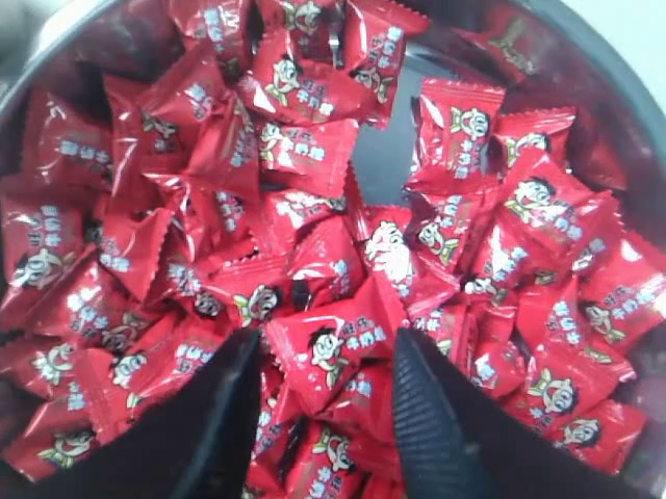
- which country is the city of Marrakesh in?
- Marrakesh is in Morocco.
- Depth to the red candies at [474, 125], please. I need it in millimeters.
- The depth is 174 millimeters.
- What's the distance to point [114, 379] from the camera position, in millimeters?
- Approximately 151 millimeters.
- Tell which is farther away: point [405, 337] or point [431, 186].
- Point [431, 186] sits farther back.
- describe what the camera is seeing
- A dark gripper reaches into a round metallic container filled with red wrapped candies printed with a cartoon face.
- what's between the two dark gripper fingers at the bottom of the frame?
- a red wrapped candy
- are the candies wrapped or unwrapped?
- still wrapped
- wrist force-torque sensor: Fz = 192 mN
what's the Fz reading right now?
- The wrist sensor reads an Fz of 192 mN.
